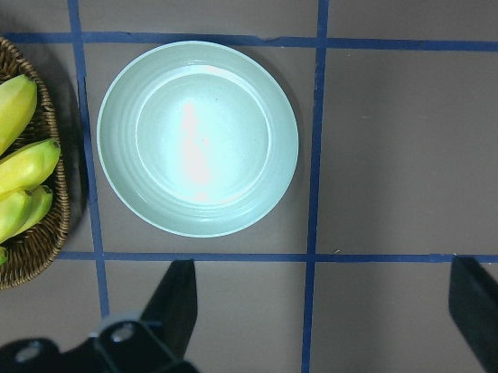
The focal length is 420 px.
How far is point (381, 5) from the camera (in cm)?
40.8
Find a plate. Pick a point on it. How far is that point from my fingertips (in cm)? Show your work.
Where the fingertips would meet: pixel (322, 267), depth ~ 15.9 cm
Plate: pixel (197, 138), depth ~ 43.1 cm
Ahead = object depth - fingertip depth = 43.1 - 15.9 = 27.2 cm
Right of the fingertips ~ -10.8 cm
Down from the fingertips ~ -6.5 cm
Total distance = sqrt(ahead**2 + right**2 + down**2) = sqrt(27.2**2 + (-10.8)**2 + (-6.5)**2) = 30.0 cm
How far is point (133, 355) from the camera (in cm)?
9.0
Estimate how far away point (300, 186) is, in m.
0.46
